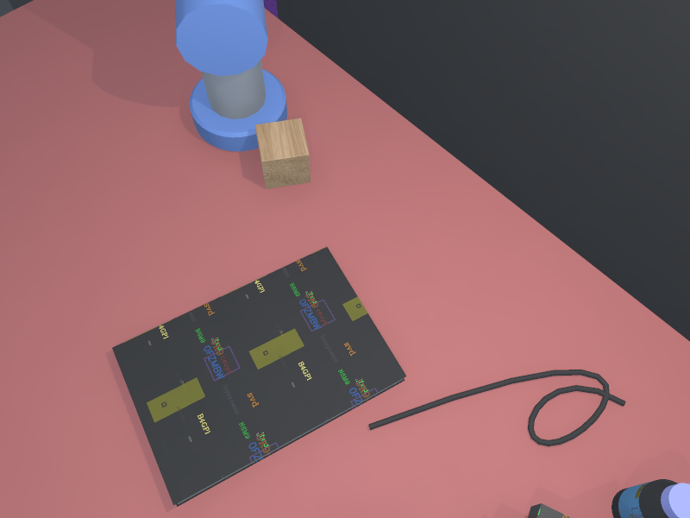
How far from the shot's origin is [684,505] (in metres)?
0.469

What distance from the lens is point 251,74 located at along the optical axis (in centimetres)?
66.8

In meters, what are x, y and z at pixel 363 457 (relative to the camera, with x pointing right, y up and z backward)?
(0.018, -0.192, -0.570)

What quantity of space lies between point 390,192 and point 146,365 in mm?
341

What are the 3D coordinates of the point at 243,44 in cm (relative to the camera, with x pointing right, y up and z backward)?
(-10.4, 22.0, -60.1)

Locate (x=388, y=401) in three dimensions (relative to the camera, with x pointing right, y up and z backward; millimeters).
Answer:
(44, -145, -595)

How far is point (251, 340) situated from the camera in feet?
1.988

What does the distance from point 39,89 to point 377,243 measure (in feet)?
1.636

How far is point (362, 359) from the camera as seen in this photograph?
1.967ft

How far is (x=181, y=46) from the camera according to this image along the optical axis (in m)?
0.591

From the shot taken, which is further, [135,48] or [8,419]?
[135,48]

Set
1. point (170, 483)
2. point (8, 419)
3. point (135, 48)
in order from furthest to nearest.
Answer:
point (135, 48), point (8, 419), point (170, 483)

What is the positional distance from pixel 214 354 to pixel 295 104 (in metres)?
0.356

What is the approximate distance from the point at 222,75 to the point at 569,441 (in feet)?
1.712

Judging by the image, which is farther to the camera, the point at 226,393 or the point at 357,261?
the point at 357,261

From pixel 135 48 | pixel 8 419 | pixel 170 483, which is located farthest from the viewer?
pixel 135 48

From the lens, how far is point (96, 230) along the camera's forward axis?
0.680m

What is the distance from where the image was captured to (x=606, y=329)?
638 mm

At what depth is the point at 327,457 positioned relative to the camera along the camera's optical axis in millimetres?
569

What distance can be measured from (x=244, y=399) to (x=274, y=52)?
49.1 cm

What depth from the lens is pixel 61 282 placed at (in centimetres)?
64.8

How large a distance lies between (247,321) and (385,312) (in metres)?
0.149
